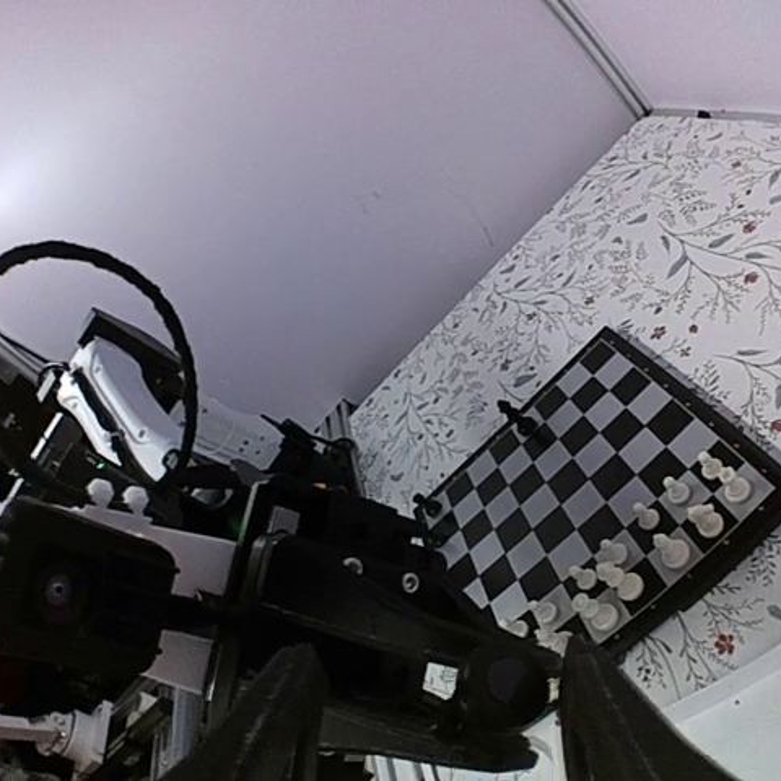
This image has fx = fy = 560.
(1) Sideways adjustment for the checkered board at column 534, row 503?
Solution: Right by 8.9 centimeters
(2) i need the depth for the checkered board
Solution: About 46.4 centimeters
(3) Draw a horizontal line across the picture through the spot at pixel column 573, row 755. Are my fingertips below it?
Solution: No
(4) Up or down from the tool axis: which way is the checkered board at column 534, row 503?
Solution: Down
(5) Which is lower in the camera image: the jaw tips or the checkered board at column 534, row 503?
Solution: The jaw tips
